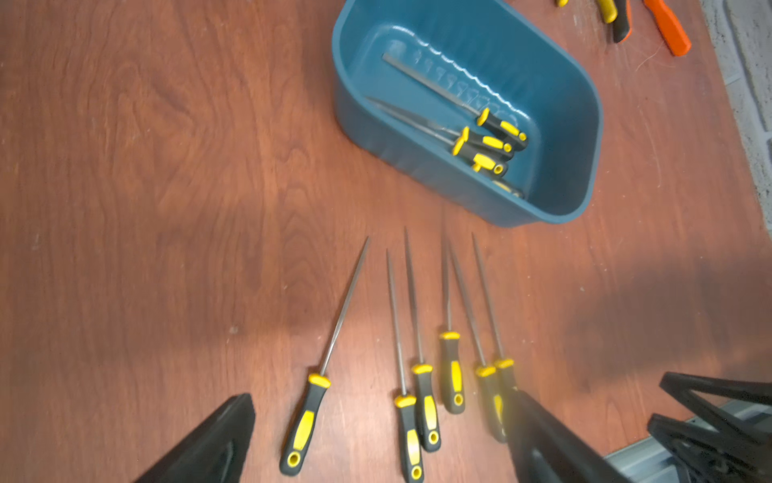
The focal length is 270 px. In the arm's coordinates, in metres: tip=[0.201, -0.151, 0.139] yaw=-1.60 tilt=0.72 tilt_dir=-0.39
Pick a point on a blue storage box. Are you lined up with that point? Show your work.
Blue storage box: at (467, 42)
Going straight down, the gripper lands at: (333, 346)
Offset right in the image ~ 0.123 m
Offset up in the image ~ 0.275 m
Image right, in the arm's axes = (cos(yaw), sin(yaw)) = (cos(-1.60), sin(-1.60)) = (-0.029, -1.000)
Image up, in the arm's axes = (-sin(yaw), cos(yaw)) = (1.000, -0.029)
Move = offset right * image right + offset up * image up = 0.123 * (-0.029, -1.000) + 0.275 * (1.000, -0.029) = (0.271, -0.131) m
New position = tip + move = (0.201, -0.151) + (0.271, -0.131) = (0.472, -0.282) m
Distance to move = sqrt(0.271**2 + (-0.131)**2) = 0.301 m
Lined up (within 0.02 m)? 0.301 >= 0.02, so no
